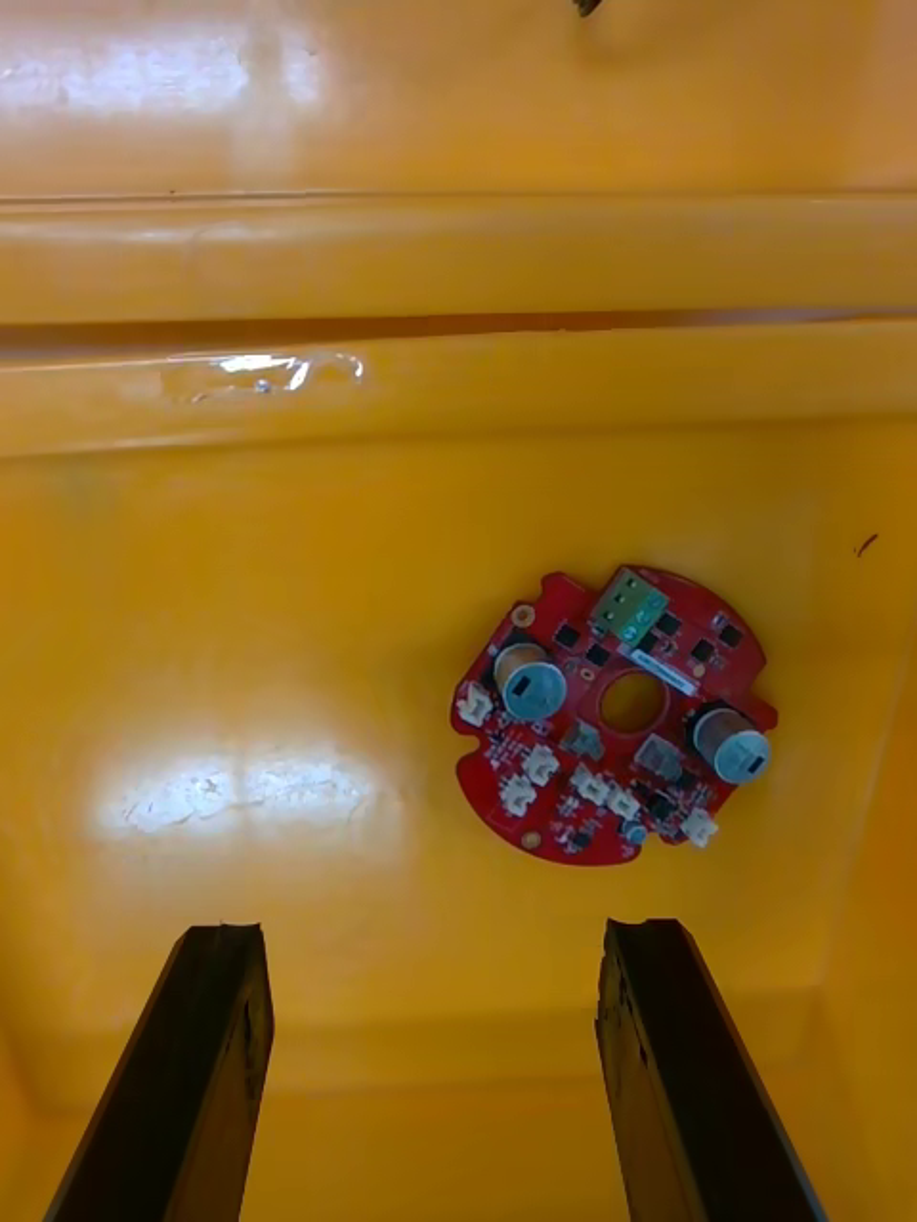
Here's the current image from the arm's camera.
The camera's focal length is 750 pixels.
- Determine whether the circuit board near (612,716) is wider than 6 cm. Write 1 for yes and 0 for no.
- 1
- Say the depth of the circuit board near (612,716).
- Around 21.2 cm.
